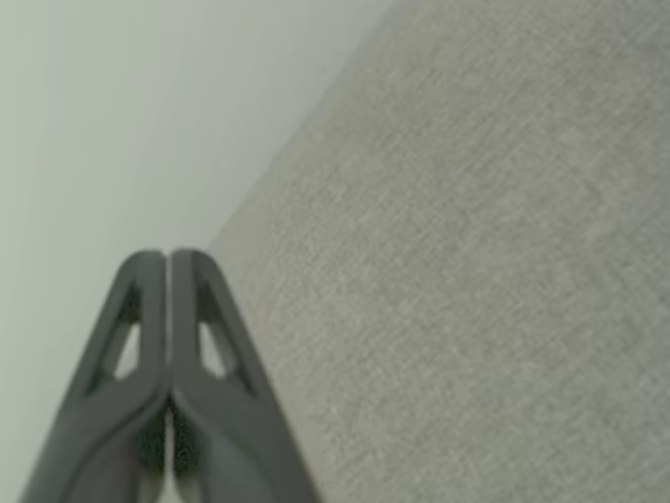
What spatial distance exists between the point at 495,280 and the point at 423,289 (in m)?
0.030

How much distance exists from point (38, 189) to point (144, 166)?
97 millimetres

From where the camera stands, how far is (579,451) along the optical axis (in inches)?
8.03

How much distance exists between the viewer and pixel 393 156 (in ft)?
1.044

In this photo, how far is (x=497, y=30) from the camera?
11.86 inches

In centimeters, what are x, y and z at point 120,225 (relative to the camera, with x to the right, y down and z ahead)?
(-19.3, -2.4, 70.0)

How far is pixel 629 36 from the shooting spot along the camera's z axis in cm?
24.7

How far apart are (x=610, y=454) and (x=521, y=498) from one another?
0.025 m

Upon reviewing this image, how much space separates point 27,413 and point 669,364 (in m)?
0.759

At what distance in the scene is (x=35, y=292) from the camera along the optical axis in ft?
2.391

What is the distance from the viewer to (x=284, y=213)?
1.245ft

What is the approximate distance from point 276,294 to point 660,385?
18.0 cm

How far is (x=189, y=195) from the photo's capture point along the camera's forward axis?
696 mm

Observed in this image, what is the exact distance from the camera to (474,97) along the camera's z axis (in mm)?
293

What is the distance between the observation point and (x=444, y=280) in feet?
0.860

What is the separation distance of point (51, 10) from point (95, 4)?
3.4 cm

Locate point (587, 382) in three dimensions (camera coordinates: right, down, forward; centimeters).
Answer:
(5.9, 3.1, 21.0)

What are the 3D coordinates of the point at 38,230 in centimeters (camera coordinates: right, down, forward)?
(-26.7, -2.0, 68.9)
